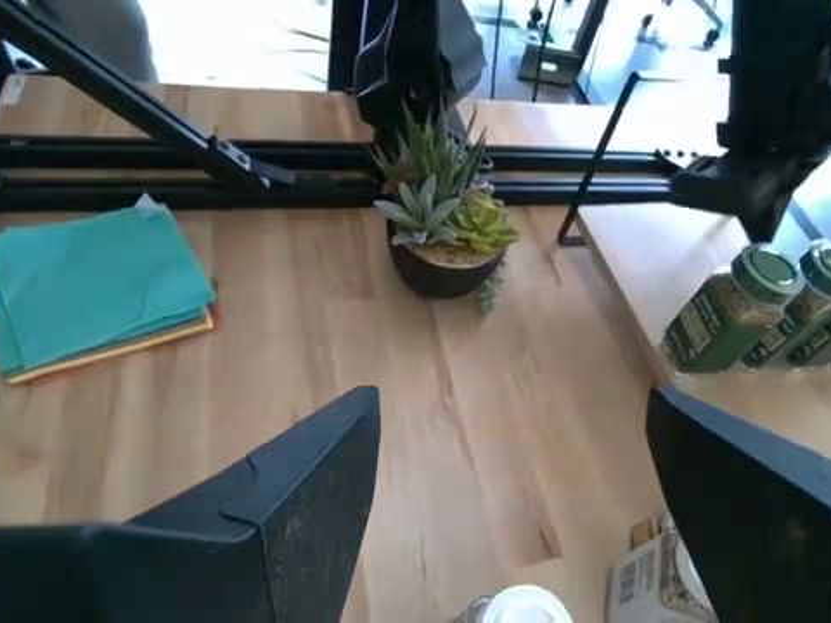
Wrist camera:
gripper aperture needed for the green-capped jar at (727, 314)? Give it in centimeters. Tell me briefly.
Somewhere near 5.3 centimetres.

Do you think the round white plastic jar cap at (525, 599) or the green-capped jar at (727, 314) is closer to the camera? Tell me briefly.
The round white plastic jar cap, I think.

How long is the green-capped jar at (727, 314) please? Give it in centimeters. Answer in a sentence.
It measures roughly 11.0 centimetres.

